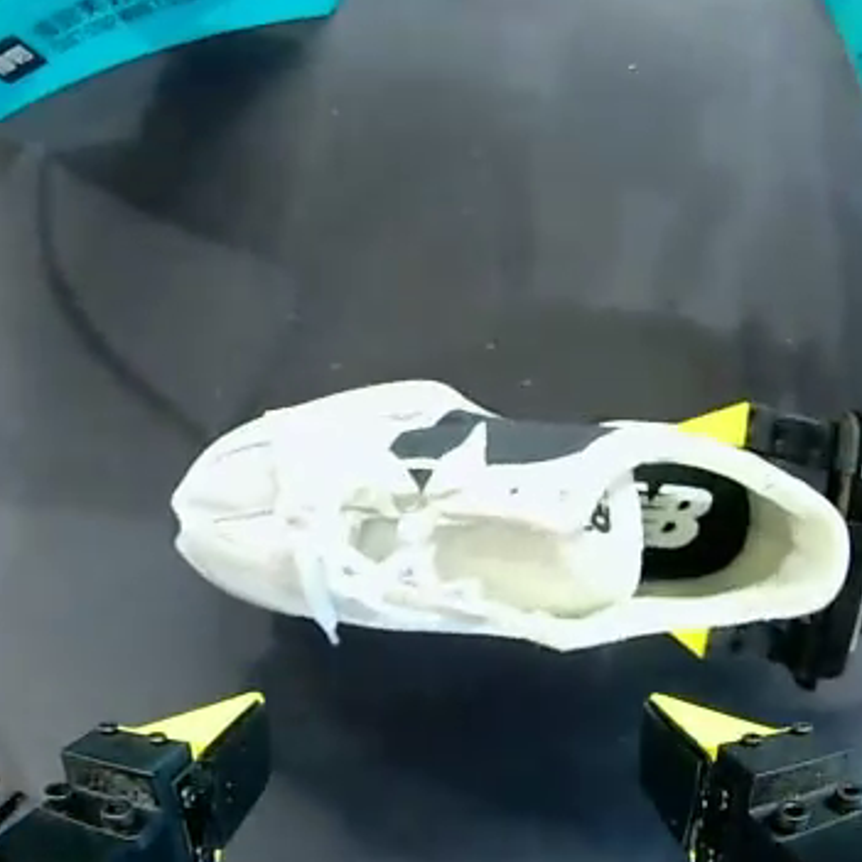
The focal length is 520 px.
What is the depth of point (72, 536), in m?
0.277
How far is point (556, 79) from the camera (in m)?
0.231
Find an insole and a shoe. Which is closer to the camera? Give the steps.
Insole: pixel (693, 509), depth ≈ 22.1 cm
Shoe: pixel (394, 507), depth ≈ 18.7 cm
Comparison: 18.7 < 22.1
Closer: shoe
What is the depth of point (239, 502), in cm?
20.8
